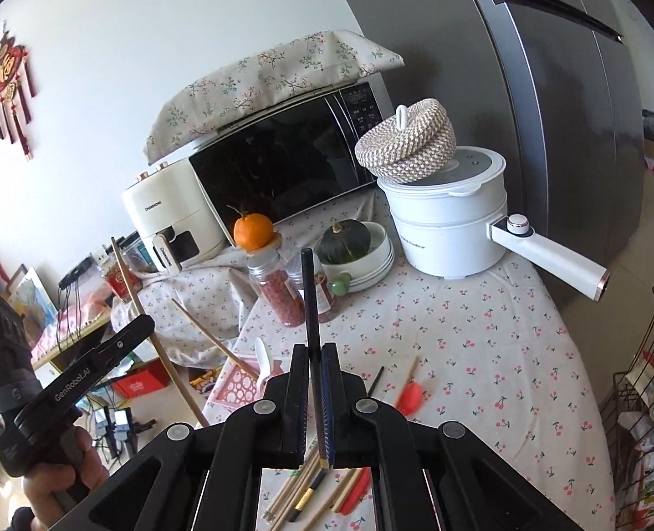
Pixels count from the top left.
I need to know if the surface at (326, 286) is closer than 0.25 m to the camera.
no
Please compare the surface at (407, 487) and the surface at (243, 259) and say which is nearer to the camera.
the surface at (407, 487)
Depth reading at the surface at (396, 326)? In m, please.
0.437 m
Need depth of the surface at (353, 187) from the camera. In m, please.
0.662 m
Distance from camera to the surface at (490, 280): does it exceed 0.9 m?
no
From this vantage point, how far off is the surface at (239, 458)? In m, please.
0.051 m
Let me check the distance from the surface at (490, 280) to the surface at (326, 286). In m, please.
0.291 m
